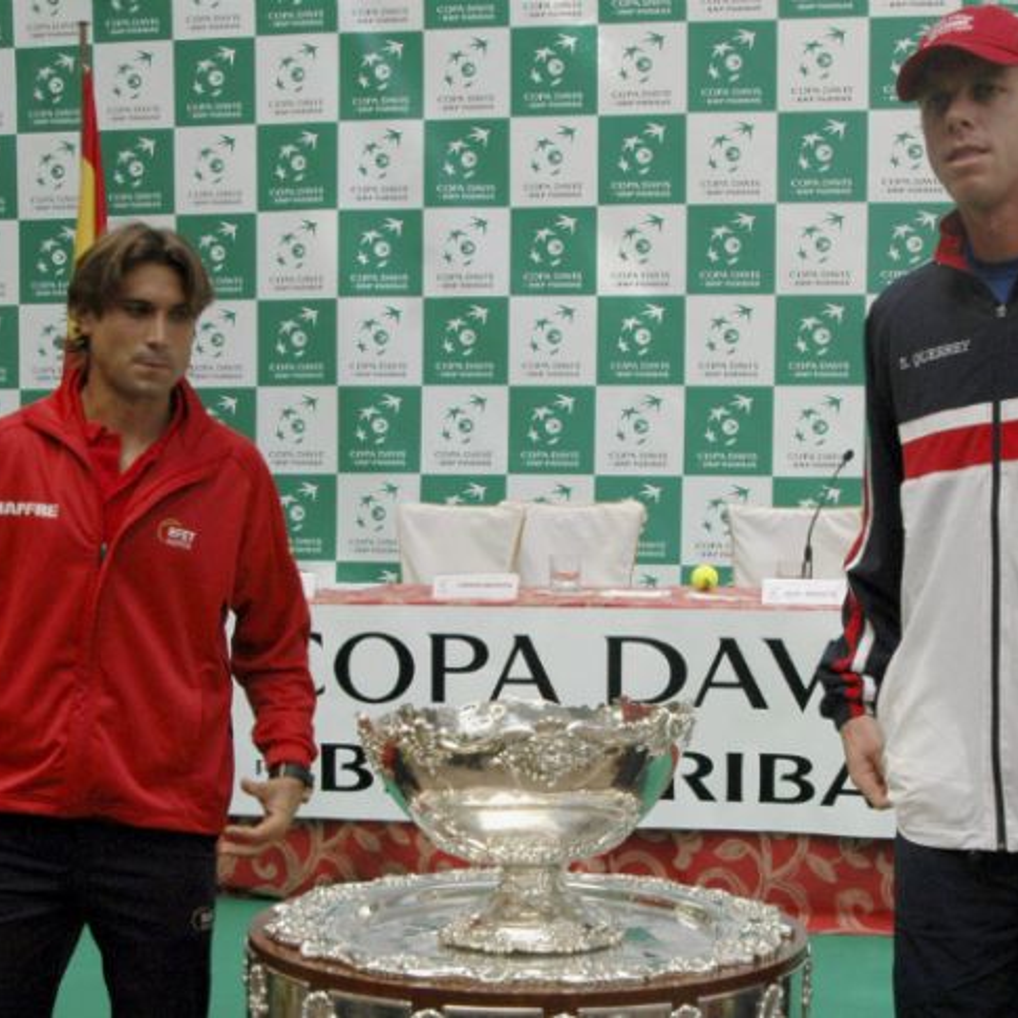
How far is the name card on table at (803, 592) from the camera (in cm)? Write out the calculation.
Endpoints: (759, 593), (845, 593)
Physical size ~ 19.9 cm
Size in pixels = 845 - 759 = 86 px
Focal length ~ 1580 px
Depth = focal length * physical size / size in pixels = 1580 * 19.9 / 86 = 365.6 cm
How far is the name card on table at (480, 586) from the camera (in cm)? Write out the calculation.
Endpoints: (430, 587), (519, 587)
Physical size ~ 21.3 cm
Size in pixels = 519 - 430 = 89 px
Depth = focal length * physical size / size in pixels = 1580 * 21.3 / 89 = 378.1 cm
